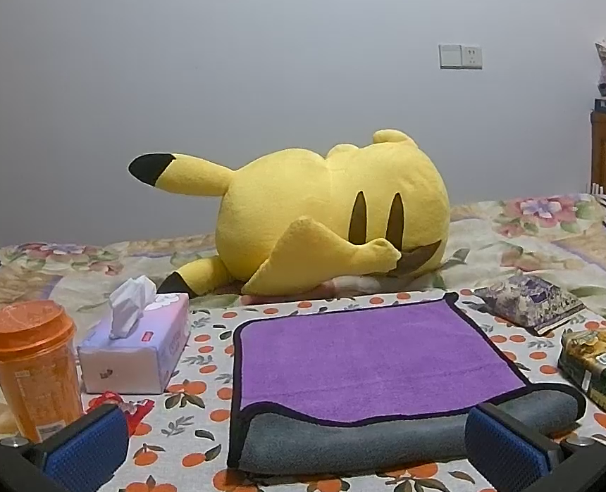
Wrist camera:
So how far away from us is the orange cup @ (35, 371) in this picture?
1.2 ft
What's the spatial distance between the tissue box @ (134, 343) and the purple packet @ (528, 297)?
1.6 ft
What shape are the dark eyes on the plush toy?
They are narrow, elongated ovals with pointed ends.
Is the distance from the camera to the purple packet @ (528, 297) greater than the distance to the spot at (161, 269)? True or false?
false
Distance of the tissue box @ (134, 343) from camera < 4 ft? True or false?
true
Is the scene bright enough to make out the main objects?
Yes, the indoor lighting is even enough to see the main objects clearly.
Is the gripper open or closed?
Open
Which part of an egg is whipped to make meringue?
The egg white
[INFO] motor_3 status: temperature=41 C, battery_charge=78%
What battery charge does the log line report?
78%
